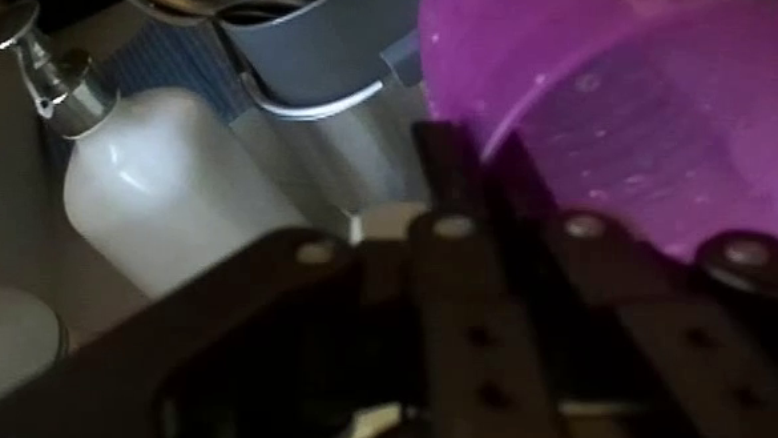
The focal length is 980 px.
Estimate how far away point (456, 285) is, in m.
0.11
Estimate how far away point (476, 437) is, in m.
0.08
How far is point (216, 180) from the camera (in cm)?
39.9
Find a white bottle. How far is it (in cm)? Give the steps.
Position in the image: (173, 199)
Endpoints: (64, 193), (184, 91)
Size in the image = sqrt((184 - 64)^2 + (193 - 91)^2) = 157 px
Actual size: about 6.4 cm
Distance from the camera = focal length * actual size / size in the image = 980 * 6.4 / 157 = 39.9 cm
